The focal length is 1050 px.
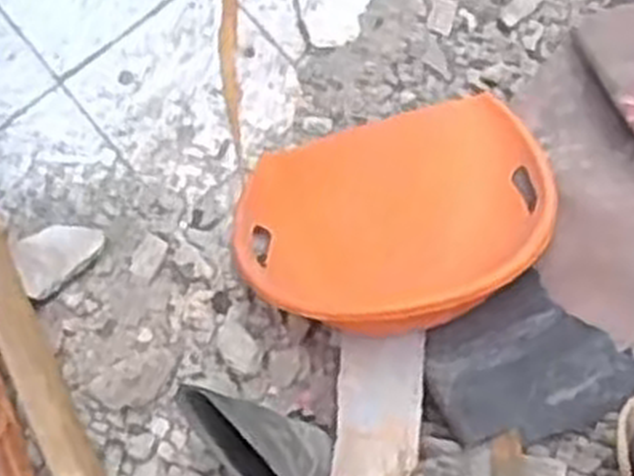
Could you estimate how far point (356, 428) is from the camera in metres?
1.375

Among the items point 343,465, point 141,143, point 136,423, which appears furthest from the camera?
point 141,143

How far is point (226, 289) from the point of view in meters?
1.513

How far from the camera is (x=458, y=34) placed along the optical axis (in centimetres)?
170.0

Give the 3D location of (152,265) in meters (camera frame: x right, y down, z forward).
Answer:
(-0.250, 0.041, 1.599)

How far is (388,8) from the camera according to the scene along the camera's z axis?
1753mm

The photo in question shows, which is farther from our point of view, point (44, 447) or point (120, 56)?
point (120, 56)

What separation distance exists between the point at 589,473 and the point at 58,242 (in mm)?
842

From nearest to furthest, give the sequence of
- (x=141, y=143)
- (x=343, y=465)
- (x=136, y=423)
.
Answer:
(x=343, y=465) → (x=136, y=423) → (x=141, y=143)

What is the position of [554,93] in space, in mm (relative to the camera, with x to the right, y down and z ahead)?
(354, -215, 1545)

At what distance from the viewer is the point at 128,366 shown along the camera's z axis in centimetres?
145.2

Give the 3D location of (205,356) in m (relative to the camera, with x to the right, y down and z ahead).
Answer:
(-0.156, 0.166, 1.473)

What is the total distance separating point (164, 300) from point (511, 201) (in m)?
0.534

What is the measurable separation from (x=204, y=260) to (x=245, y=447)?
408 millimetres

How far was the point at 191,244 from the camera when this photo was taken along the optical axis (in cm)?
160.6

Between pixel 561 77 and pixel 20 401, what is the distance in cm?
90.8

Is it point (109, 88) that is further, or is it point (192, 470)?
point (109, 88)

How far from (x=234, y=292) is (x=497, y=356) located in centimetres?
38.4

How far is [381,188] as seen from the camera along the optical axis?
1.614m

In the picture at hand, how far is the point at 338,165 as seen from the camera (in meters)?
1.622

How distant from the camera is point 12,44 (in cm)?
180.1

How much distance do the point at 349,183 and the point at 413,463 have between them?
0.458 metres

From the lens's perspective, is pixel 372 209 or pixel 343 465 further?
pixel 372 209
